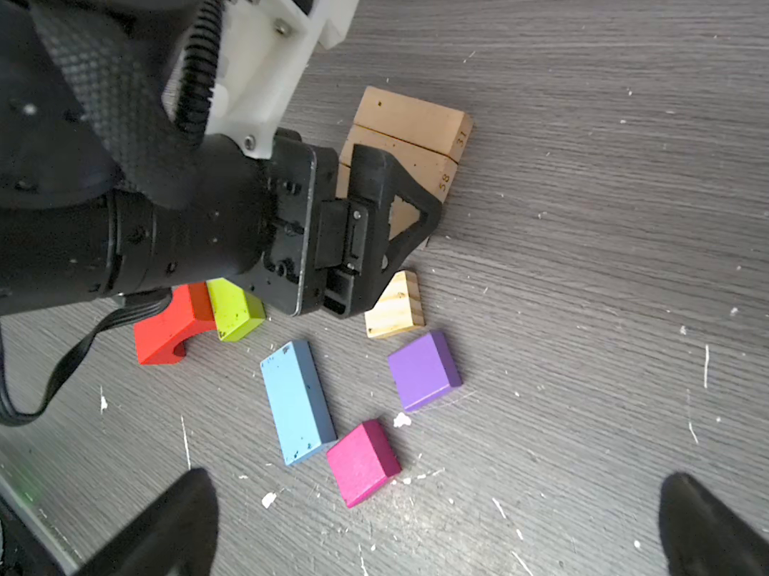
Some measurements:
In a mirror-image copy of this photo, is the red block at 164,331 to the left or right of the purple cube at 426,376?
right
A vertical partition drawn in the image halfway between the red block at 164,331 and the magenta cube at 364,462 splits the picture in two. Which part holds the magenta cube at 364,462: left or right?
right
